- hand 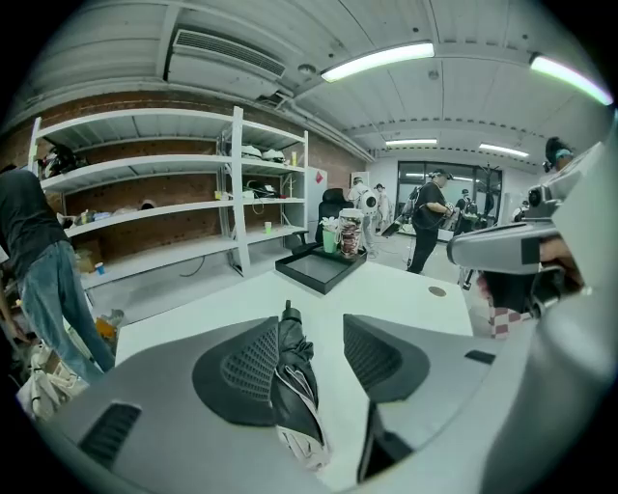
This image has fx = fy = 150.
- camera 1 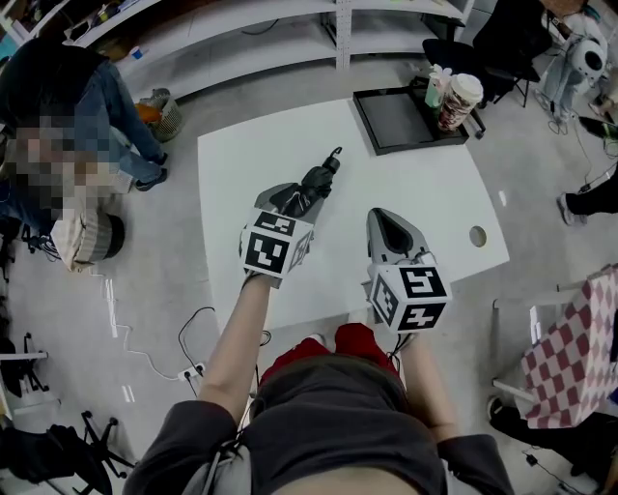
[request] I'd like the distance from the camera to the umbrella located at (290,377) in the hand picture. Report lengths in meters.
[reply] 0.14 m
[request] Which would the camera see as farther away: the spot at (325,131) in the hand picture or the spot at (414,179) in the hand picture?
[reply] the spot at (414,179) in the hand picture
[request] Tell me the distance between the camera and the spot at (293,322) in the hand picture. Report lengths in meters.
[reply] 0.24 m
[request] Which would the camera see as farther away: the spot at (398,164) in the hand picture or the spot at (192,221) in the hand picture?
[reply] the spot at (398,164) in the hand picture
